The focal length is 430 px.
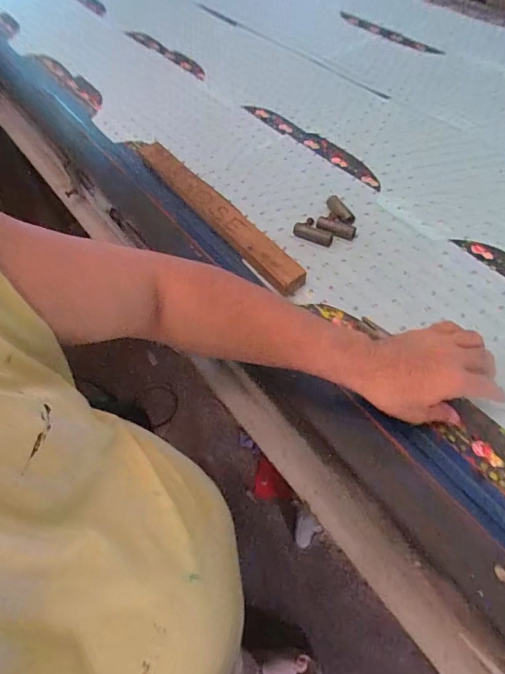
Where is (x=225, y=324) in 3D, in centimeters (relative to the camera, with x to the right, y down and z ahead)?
(-2.7, -1.4, 43.4)

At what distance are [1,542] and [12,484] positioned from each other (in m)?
0.029

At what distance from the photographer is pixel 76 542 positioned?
281 mm

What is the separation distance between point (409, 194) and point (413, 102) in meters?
0.273

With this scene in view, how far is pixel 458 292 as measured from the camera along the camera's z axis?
23.68 inches

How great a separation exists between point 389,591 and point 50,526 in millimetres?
333

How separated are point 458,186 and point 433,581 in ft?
1.981

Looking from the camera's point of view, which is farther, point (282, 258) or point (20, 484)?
point (282, 258)

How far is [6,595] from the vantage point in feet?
0.755

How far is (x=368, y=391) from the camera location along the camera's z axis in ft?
1.456

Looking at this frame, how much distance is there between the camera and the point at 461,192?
2.336ft

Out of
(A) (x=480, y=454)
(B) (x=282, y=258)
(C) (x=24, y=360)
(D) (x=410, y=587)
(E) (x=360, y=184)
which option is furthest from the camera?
(E) (x=360, y=184)

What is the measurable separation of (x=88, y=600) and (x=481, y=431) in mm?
435

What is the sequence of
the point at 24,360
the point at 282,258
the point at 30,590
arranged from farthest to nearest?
the point at 282,258 > the point at 24,360 > the point at 30,590

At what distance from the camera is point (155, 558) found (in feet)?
1.062

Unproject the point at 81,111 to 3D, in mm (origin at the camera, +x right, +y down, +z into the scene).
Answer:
(-385, -509, 940)

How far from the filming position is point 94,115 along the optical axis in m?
0.924

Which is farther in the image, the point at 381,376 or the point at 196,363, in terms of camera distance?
the point at 196,363

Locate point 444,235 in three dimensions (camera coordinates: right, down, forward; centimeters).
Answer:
(30.4, -16.1, 66.3)

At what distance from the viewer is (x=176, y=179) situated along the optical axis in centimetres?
74.2

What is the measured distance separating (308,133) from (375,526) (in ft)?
2.347

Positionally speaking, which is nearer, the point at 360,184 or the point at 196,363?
the point at 196,363

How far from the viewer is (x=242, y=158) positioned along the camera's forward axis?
2.702 feet
